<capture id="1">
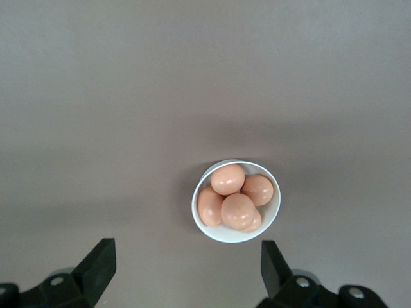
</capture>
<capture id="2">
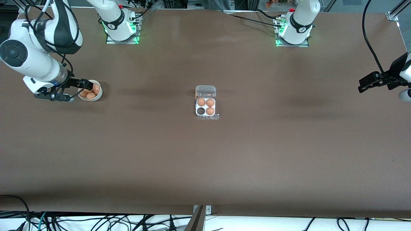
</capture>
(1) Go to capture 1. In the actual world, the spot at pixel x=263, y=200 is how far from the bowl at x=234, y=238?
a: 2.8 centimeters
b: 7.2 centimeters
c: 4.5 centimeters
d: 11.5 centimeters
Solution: b
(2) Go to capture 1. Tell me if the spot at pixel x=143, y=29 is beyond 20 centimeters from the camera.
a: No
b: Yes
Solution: b
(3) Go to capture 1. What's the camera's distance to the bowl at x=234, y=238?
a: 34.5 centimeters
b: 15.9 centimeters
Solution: a
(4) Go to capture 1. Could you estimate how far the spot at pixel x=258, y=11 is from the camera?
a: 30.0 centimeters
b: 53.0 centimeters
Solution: a
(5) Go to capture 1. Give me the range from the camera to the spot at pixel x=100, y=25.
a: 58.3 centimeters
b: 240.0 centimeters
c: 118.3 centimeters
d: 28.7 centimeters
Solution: d
